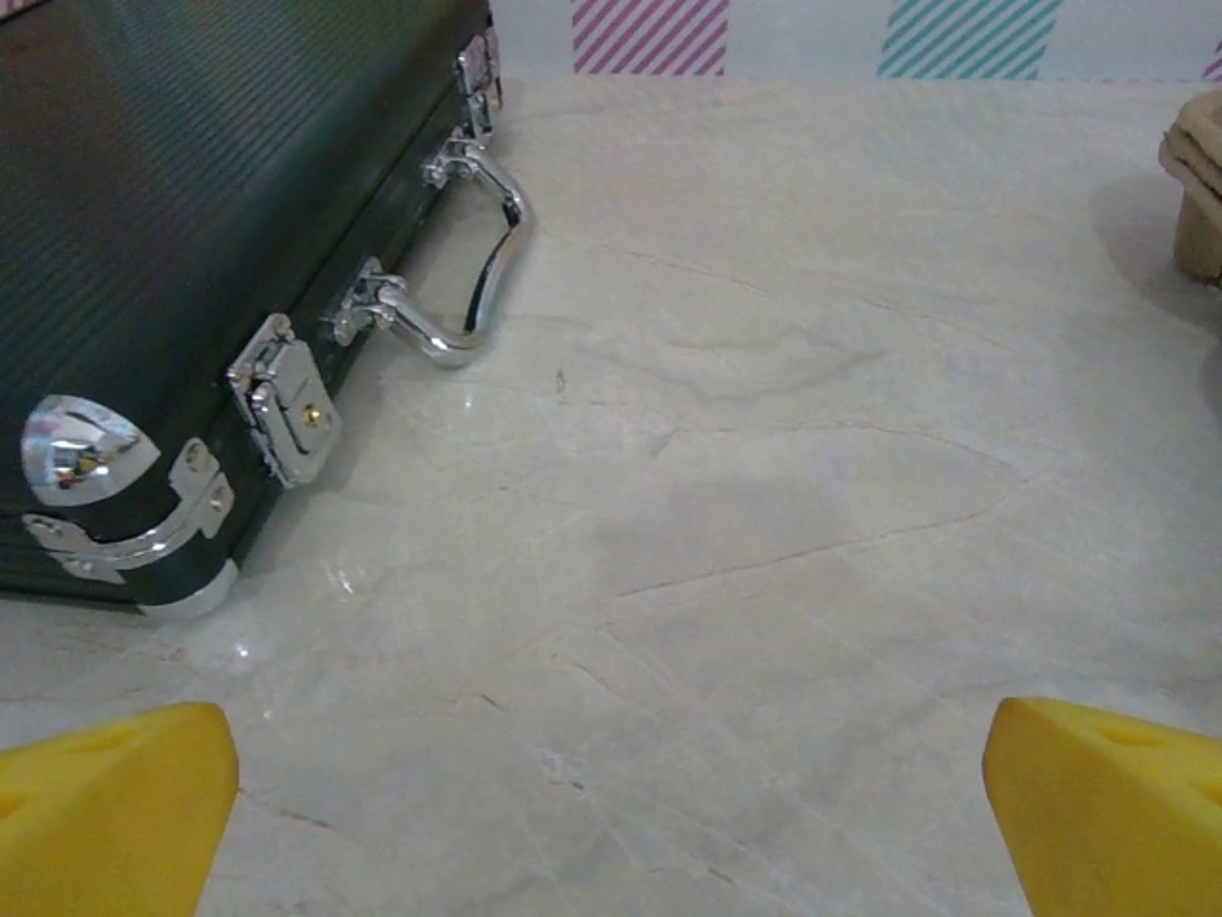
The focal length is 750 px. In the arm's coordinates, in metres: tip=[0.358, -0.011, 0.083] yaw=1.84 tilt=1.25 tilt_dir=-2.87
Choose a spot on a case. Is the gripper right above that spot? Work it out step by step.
Case: at (174, 213)
Spot straight below the gripper: (607, 903)
Offset right in the image ~ -0.109 m
Offset up in the image ~ 0.137 m
Image right, in the arm's axes = (cos(yaw), sin(yaw)) = (cos(1.84), sin(1.84)) = (-0.266, 0.964)
Image up, in the arm's axes = (-sin(yaw), cos(yaw)) = (-0.964, -0.266)
Move = offset right * image right + offset up * image up = -0.109 * (-0.266, 0.964) + 0.137 * (-0.964, -0.266) = (-0.103, -0.142) m
Target = tip + move = (0.358, -0.011) + (-0.103, -0.142) = (0.255, -0.153) m
Distance to move = sqrt((-0.103)**2 + (-0.142)**2) = 0.175 m
Lined up (within 0.02 m)? 0.175 >= 0.02, so no
